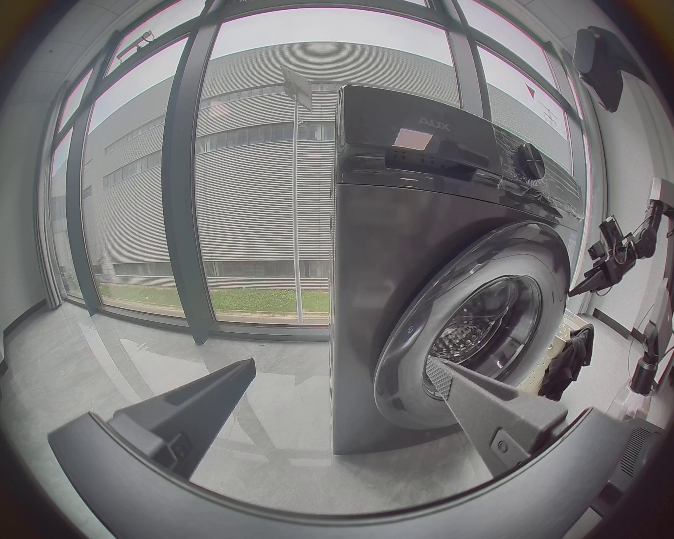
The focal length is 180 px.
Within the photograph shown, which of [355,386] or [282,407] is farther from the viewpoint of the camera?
[282,407]

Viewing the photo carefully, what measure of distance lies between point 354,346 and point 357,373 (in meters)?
0.061

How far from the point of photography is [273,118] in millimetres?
660

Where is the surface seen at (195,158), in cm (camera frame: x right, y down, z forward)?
(-71.1, -56.1, 68.3)

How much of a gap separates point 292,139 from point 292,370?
1.053 meters

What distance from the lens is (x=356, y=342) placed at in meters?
0.249

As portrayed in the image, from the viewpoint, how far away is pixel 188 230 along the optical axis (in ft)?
2.421

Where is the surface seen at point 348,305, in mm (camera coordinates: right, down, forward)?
(14, 45, 229)

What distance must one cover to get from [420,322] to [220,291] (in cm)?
104.3

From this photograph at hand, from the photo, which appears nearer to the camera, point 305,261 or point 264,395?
point 264,395

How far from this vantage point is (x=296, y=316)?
993 millimetres

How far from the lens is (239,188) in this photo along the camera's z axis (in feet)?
2.493

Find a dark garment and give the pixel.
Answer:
[569, 362]

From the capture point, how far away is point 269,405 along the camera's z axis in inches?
22.67

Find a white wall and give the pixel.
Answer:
(632, 141)

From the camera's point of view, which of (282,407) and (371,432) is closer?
(371,432)

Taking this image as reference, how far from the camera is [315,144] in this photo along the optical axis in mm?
717

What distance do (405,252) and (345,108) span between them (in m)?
0.176

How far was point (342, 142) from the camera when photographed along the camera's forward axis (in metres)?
0.163
